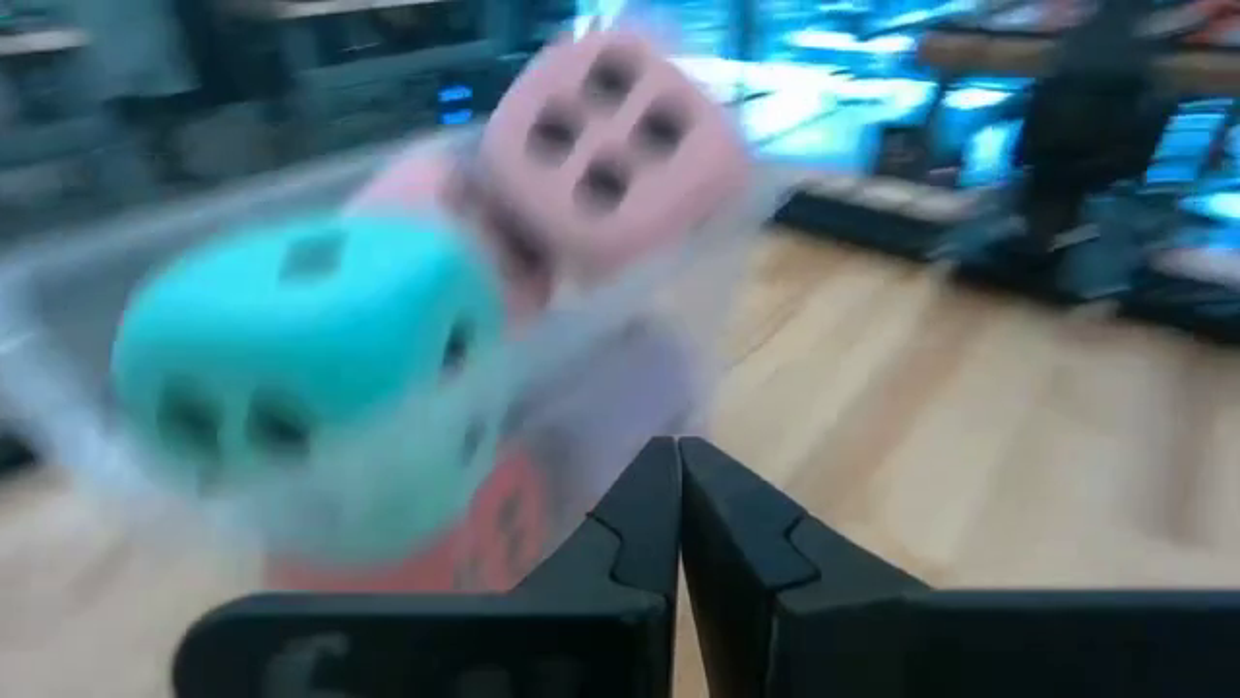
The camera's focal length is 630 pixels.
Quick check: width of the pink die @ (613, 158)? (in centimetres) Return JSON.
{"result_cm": 7.1}

